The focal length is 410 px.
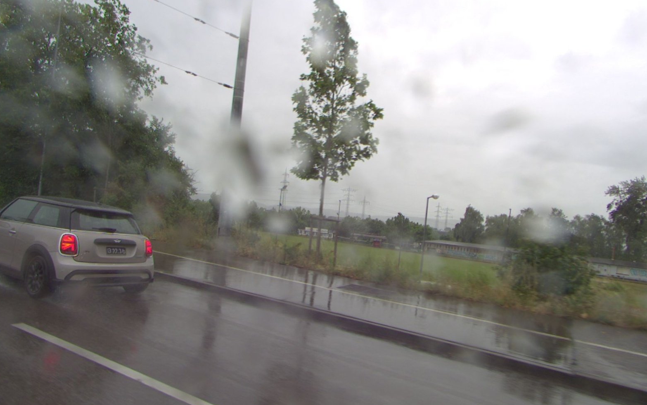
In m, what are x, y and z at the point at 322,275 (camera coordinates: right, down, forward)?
(-0.03, 2.00, 11.38)

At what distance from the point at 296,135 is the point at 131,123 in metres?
14.5

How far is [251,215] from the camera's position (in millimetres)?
23116

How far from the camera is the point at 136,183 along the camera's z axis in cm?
1903

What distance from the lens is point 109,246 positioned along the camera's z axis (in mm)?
5746

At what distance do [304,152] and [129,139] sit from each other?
14312 millimetres

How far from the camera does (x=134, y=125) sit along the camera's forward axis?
76.4ft

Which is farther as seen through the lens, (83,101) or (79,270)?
(83,101)

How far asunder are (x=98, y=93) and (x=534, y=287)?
21646 millimetres

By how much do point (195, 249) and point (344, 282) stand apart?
5699mm

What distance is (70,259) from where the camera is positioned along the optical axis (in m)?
5.42

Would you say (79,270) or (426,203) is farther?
(426,203)

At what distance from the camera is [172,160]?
1025 inches

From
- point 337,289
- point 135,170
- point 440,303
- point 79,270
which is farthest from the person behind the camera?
point 135,170

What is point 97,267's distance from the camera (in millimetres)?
5613

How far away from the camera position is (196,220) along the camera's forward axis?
1764 centimetres

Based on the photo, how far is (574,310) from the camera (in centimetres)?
874

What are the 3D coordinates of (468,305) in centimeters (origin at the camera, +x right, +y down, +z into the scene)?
(356, 244, 985)

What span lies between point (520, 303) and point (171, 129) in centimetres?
2434

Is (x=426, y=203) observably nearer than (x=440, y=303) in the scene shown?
No

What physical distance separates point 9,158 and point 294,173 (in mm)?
20342

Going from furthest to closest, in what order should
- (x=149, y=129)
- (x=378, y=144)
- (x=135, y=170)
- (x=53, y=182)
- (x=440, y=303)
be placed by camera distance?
(x=149, y=129) → (x=53, y=182) → (x=135, y=170) → (x=378, y=144) → (x=440, y=303)

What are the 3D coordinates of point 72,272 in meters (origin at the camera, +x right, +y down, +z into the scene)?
(-3.30, 0.88, 5.35)
